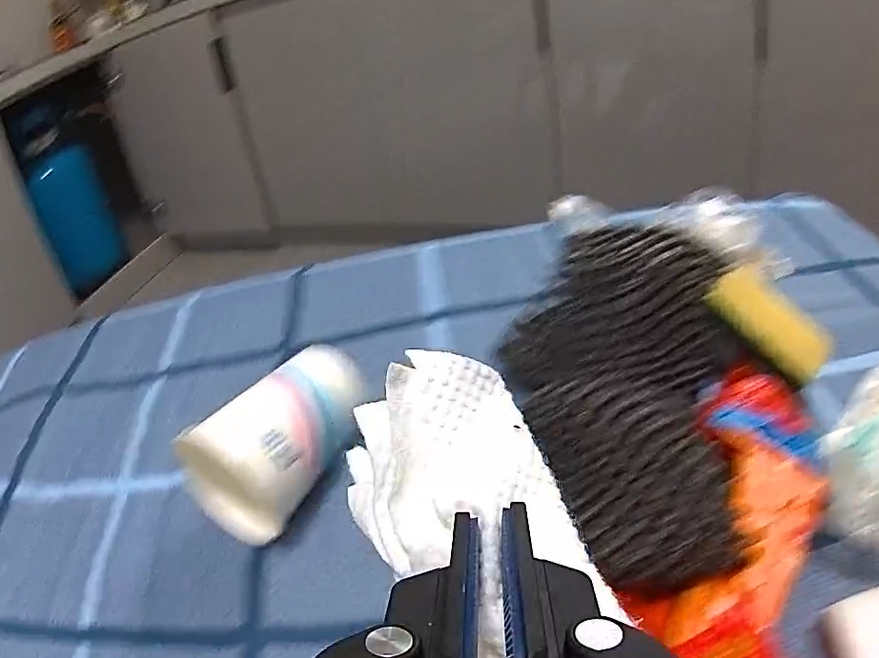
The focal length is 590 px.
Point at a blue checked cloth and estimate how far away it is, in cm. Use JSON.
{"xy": [55, 585], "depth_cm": 25.8}
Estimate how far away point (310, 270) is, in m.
0.47
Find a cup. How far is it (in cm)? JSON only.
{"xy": [251, 460], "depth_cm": 24.9}
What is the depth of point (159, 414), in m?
0.36
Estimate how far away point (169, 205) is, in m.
1.62
